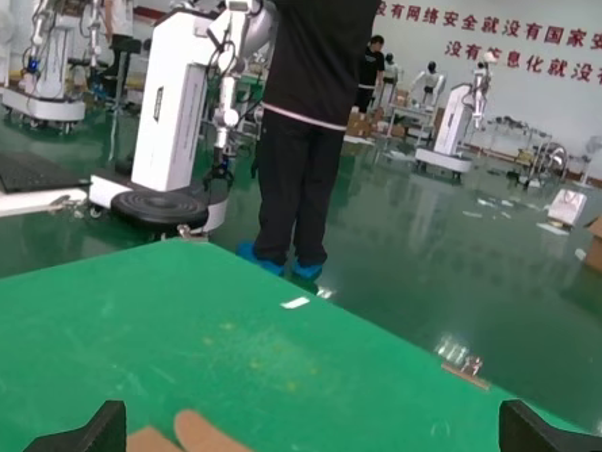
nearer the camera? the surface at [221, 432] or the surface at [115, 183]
surface at [221, 432]
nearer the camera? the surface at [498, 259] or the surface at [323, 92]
surface at [323, 92]
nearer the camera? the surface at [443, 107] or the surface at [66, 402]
surface at [66, 402]
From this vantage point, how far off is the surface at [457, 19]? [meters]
6.36
